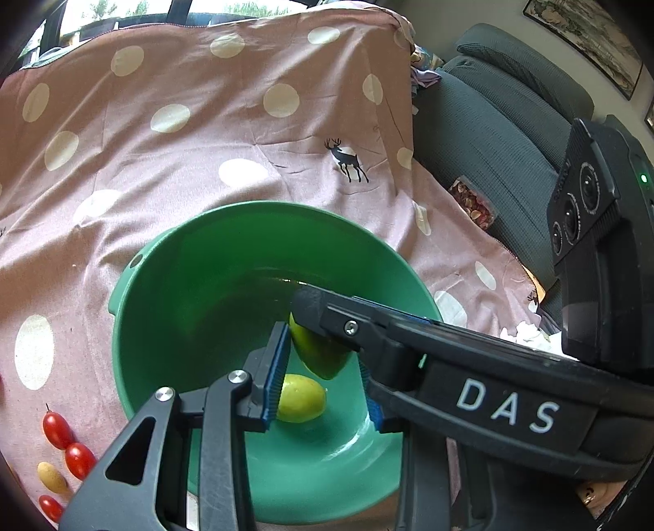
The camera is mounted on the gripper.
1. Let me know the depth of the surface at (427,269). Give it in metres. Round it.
approximately 0.35 metres
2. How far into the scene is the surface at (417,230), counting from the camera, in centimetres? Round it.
approximately 40 centimetres
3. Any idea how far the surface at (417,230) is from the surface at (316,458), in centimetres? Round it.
approximately 36 centimetres
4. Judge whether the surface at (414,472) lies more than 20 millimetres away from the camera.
yep
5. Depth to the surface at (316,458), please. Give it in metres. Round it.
approximately 0.14 metres
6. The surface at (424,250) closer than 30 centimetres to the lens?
nope
